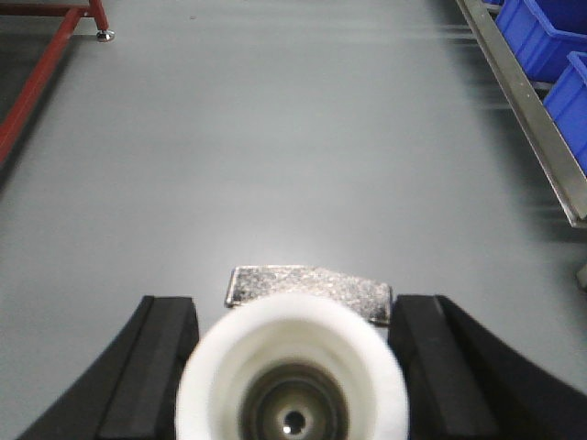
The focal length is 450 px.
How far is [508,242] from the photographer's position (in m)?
1.45

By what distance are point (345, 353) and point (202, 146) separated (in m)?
1.59

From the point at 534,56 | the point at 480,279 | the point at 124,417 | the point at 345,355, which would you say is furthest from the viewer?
the point at 534,56

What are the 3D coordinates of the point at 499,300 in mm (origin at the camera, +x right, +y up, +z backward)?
(594, -274, -1316)

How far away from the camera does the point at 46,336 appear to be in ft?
3.96

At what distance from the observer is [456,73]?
81.88 inches

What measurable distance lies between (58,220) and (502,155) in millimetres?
1585

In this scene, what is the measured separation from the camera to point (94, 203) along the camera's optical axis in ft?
4.79

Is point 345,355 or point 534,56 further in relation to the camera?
point 534,56

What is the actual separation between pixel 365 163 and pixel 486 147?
20.26 inches

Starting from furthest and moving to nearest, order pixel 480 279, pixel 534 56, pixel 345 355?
pixel 534 56
pixel 480 279
pixel 345 355

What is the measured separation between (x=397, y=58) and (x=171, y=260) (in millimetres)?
1401

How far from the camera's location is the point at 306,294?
0.11 metres

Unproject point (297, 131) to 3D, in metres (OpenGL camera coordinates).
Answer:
(0.018, 0.279, -1.715)

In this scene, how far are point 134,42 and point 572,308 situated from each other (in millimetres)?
1927

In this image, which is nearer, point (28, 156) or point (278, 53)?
point (28, 156)

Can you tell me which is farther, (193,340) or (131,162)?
(131,162)

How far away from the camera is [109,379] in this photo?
0.08 meters

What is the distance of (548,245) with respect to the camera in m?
1.49

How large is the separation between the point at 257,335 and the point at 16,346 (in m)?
1.34

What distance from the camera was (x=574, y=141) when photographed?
4.760ft

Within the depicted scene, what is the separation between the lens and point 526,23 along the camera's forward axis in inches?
73.22

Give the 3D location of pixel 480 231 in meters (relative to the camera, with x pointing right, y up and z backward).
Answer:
(0.599, -0.085, -1.461)
